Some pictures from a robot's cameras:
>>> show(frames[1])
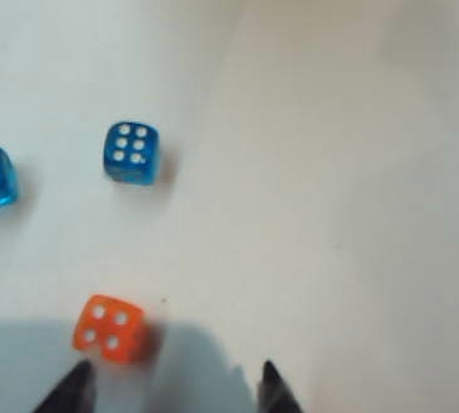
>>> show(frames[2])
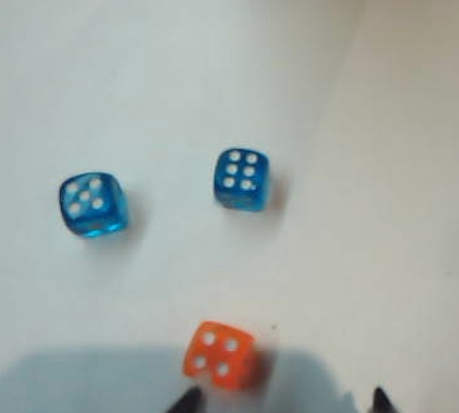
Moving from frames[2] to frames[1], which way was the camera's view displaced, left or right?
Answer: Right.
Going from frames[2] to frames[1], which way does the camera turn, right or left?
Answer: Right.
